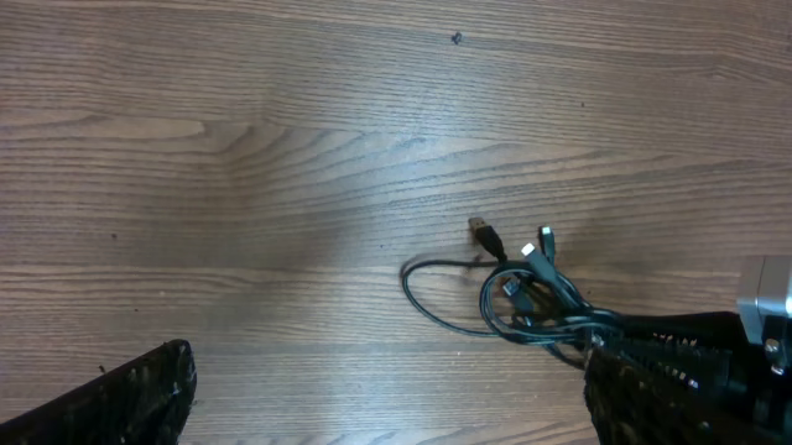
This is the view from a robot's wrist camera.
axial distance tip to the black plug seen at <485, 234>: 0.26 meters
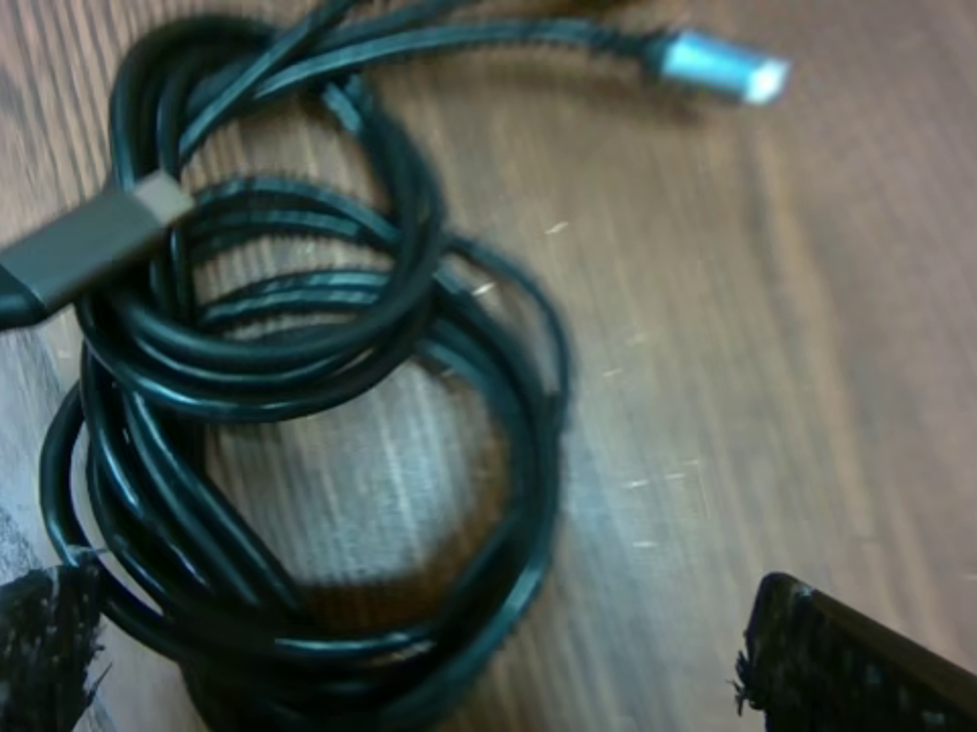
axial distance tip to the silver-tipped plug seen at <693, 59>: 0.09 meters
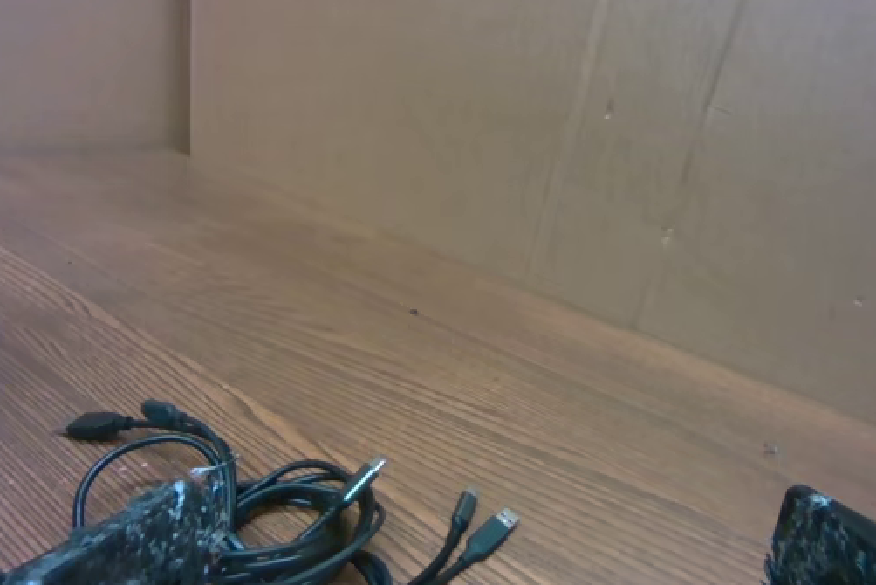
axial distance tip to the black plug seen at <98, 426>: 0.21 meters
